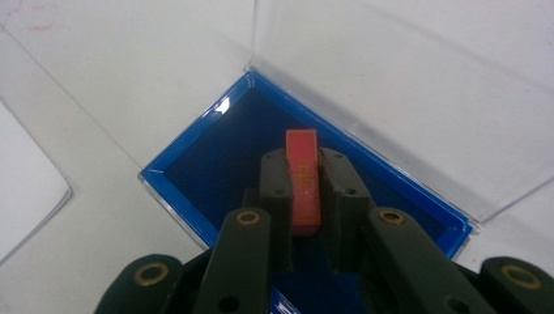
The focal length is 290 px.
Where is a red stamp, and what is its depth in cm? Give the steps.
Location: (302, 179)
Edges: (301, 129), (304, 234)
Size in pixels = sqrt((304 - 301)**2 + (234 - 129)**2) = 105 px
Physical size ~ 3.8 cm
Distance from the camera = focal length * physical size / size in pixels = 290 * 3.8 / 105 = 10.5 cm
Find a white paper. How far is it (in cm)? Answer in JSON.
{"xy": [25, 190], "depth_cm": 16.3}
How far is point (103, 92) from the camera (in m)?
0.187
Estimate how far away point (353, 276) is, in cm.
11.6
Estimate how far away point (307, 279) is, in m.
0.117
